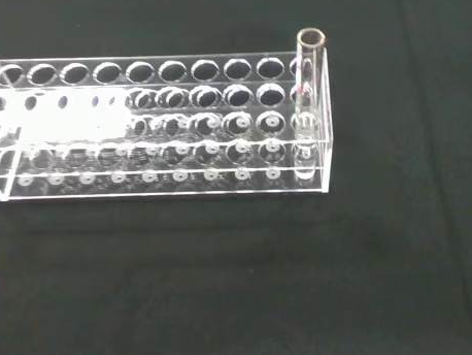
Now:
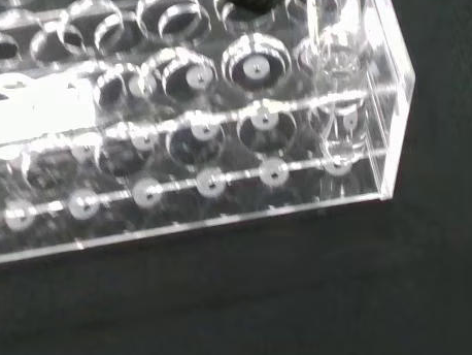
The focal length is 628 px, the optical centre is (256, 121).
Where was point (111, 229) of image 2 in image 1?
[191, 188]
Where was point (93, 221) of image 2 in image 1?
[183, 183]
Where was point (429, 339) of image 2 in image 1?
[331, 255]
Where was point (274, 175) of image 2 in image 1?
[273, 174]
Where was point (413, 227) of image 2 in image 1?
[335, 207]
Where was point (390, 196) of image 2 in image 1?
[326, 191]
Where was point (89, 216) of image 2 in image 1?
[181, 180]
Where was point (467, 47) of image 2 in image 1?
[380, 124]
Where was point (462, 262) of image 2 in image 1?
[354, 225]
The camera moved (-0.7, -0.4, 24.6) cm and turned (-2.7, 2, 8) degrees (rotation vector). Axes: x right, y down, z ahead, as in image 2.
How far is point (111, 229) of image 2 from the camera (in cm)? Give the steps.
Match in image 1: (191, 188)
Lens distortion: small
With the camera's turn undone = (191, 188) rotated by (2.7, -2, -8) degrees = (177, 168)
Parallax in x = 177 - 111 = 66 px
Pixels from centre = 177 - 256 = -79 px
Depth = (focal length * move right - pixels from centre * move ahead) / parallax = (628 * (-0.7) - (-79) * 24.6) / 66 = (-439.6 - (-1943.4)) / 66 = 1503.8 / 66 = 22.8 cm
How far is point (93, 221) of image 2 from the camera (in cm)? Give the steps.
Match in image 1: (183, 183)
Lens distortion: small
With the camera's turn undone = (183, 183) rotated by (2.7, -2, -8) degrees = (168, 165)
Parallax in x = 168 - 93 = 75 px
Pixels from centre = 168 - 256 = -88 px
Depth = (focal length * move right - pixels from centre * move ahead) / parallax = (628 * (-0.7) - (-88) * 24.6) / 75 = (-439.6 - (-2164.8)) / 75 = 1725.2 / 75 = 23.0 cm
